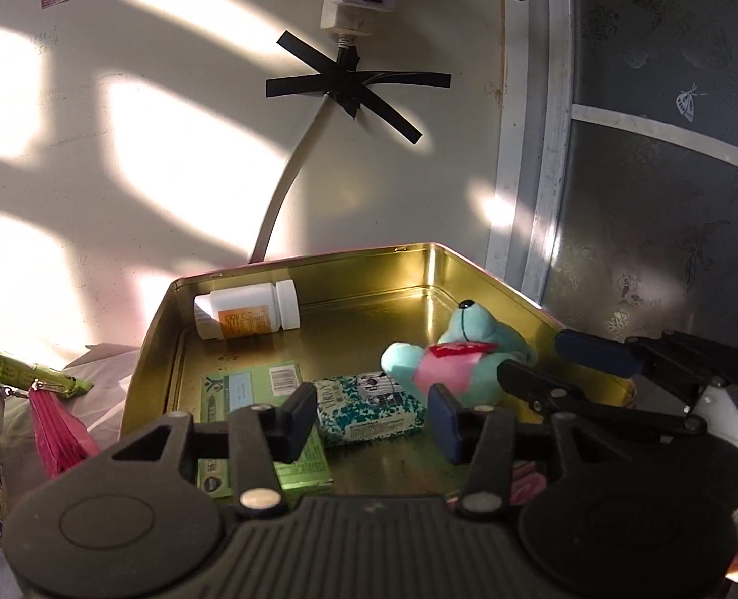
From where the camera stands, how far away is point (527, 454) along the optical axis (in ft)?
0.283

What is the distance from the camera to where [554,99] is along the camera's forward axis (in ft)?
1.434

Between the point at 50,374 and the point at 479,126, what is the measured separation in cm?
59.8

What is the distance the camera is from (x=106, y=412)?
267 mm

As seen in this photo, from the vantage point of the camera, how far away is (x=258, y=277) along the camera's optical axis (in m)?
0.386

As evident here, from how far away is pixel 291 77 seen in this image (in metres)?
0.332

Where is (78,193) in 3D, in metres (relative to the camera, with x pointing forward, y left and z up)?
(0.273, 0.281, 0.104)

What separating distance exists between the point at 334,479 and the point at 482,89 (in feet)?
1.653

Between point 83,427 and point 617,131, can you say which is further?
point 617,131

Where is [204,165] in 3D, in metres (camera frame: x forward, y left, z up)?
(0.331, 0.163, 0.133)

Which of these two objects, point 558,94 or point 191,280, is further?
point 558,94

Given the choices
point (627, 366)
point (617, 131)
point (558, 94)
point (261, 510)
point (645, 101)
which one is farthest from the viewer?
point (558, 94)

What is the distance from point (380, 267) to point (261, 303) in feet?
0.484

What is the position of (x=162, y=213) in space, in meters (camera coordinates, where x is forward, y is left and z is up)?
(0.330, 0.206, 0.087)

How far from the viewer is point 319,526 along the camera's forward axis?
0.178ft

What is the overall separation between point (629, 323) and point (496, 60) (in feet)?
1.381

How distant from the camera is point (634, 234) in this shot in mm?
405

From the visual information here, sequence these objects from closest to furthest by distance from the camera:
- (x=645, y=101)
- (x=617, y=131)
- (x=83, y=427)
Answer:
(x=83, y=427)
(x=645, y=101)
(x=617, y=131)

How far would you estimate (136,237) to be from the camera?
12.77 inches

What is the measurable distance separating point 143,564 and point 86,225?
1.211 feet

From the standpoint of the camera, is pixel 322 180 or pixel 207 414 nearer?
pixel 207 414

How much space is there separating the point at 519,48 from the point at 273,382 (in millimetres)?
525

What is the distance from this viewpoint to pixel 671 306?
1.223 ft
